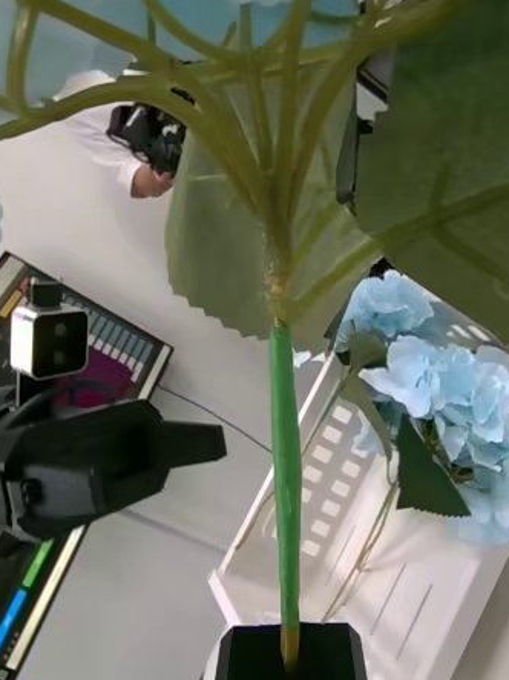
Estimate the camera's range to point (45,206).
Roughly 1902 millimetres from the viewpoint.

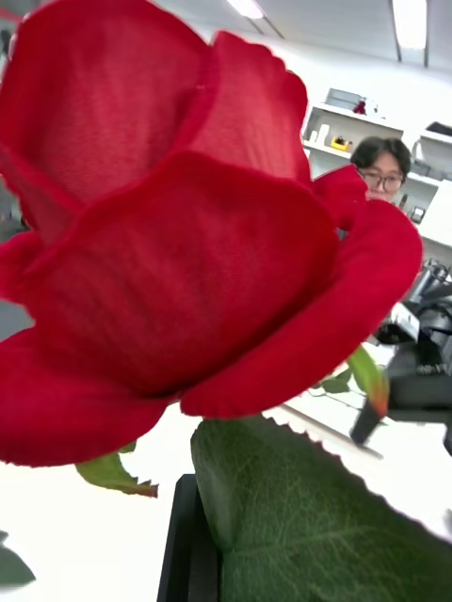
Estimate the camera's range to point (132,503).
Roughly 506 millimetres from the viewpoint.

